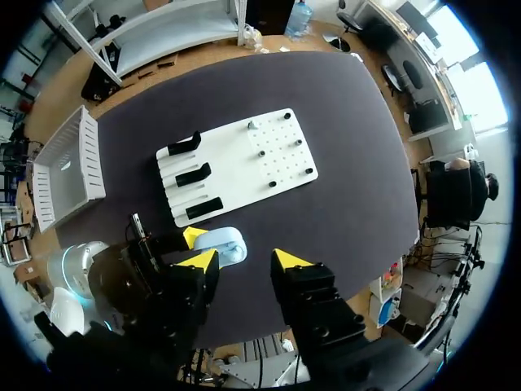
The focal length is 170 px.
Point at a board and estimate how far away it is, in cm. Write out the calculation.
Pixel: (245, 159)
Endpoints: (221, 126), (248, 204)
Size in the image = √((248 − 221)² + (204 − 126)²) = 83 px
True size ≈ 16.0 cm
Depth = focal length × true size / size in the image = 170 × 16.0 / 83 = 32.8 cm
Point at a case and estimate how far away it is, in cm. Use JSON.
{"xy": [224, 245], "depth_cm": 16.1}
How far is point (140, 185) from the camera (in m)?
0.309
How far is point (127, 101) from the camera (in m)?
0.312
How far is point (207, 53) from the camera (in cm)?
109.6
